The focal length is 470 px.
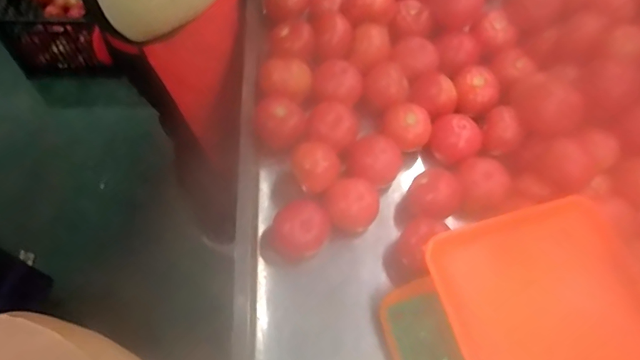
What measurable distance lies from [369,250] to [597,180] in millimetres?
313

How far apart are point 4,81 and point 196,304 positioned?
993mm

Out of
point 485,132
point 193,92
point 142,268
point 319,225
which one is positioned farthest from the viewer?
point 142,268

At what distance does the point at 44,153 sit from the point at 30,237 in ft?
0.896

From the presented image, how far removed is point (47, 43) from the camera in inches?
60.94

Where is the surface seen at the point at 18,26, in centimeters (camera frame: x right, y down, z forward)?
(-93.1, -47.3, 147.8)

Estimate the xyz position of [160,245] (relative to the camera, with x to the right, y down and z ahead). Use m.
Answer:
(-0.510, 0.209, 1.506)

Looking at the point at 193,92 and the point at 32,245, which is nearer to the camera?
the point at 193,92

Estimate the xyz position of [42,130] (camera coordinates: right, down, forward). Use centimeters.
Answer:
(-88.3, -15.7, 151.7)

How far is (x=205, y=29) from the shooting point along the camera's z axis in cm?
77.2

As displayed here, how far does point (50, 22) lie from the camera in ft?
4.789

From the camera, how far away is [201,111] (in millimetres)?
819

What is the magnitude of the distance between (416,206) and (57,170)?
4.363 ft

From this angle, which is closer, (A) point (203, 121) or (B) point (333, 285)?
(B) point (333, 285)

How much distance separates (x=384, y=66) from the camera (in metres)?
0.706

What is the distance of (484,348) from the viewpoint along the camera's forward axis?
0.527m

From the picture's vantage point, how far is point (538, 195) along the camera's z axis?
2.000 feet

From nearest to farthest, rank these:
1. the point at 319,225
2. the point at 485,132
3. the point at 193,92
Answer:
the point at 319,225 → the point at 485,132 → the point at 193,92

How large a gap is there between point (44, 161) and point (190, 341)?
2.453ft

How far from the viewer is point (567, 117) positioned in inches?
23.58

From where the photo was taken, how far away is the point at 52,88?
1621 millimetres

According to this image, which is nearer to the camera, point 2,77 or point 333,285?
point 333,285

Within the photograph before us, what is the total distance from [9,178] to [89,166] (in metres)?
0.244
